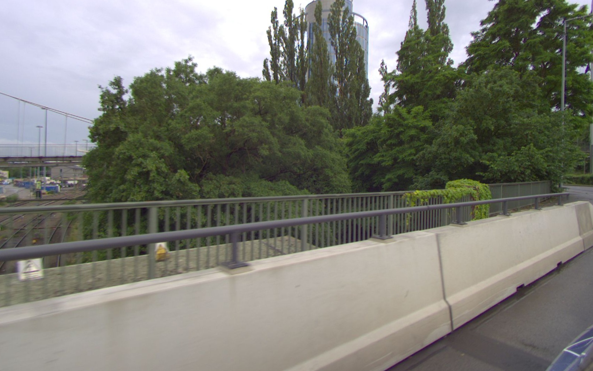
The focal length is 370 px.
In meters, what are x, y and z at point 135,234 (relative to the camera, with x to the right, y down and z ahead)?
(-6.60, 1.94, 14.91)

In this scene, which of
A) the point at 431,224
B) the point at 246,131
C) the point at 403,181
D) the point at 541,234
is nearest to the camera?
the point at 541,234

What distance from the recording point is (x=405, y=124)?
25833mm

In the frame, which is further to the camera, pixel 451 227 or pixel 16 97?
pixel 16 97

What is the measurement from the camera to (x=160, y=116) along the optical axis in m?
17.5

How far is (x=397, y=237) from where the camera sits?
3011 centimetres

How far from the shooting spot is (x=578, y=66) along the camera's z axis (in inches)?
1142

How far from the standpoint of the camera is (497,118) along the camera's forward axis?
2015 cm

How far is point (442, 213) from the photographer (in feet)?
26.9

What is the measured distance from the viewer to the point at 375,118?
99.1 ft

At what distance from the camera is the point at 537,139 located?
62.6 feet

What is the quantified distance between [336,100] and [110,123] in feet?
141

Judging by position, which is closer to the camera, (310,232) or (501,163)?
(310,232)

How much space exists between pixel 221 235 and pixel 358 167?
17.7m

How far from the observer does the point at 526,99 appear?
22.7 metres

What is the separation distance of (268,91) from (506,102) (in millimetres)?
12939

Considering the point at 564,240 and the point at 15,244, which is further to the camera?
the point at 15,244

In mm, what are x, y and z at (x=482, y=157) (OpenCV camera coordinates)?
(9853, -1446, 19896)

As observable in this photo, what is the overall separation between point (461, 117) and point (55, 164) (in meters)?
35.9

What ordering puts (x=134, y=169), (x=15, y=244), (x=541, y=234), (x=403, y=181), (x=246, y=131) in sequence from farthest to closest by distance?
(x=15, y=244) > (x=403, y=181) > (x=246, y=131) > (x=134, y=169) > (x=541, y=234)

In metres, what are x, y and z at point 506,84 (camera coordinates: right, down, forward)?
(11.11, -5.13, 19.76)

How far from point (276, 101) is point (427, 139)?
12.5m

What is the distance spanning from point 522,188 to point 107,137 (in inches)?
700
